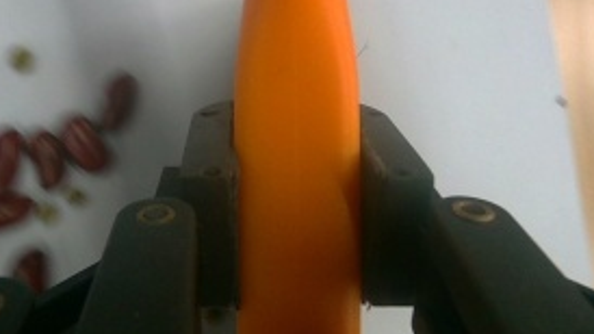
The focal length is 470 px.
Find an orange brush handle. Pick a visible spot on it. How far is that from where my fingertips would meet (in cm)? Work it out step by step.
Where the fingertips would meet: at (287, 174), depth: about 11.2 cm
Orange brush handle: at (298, 100), depth: about 7.1 cm
Forward = object depth - fingertip depth = 7.1 - 11.2 = -4.1 cm
Right of the fingertips: about -0.2 cm
Down from the fingertips: about -1.3 cm
Distance = sqrt(forward^2 + right^2 + down^2) = sqrt((-4.1)^2 + (-0.2)^2 + (-1.3)^2) = 4.3 cm
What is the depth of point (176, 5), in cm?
13.3
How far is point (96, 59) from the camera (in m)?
0.12
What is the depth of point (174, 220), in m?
0.07
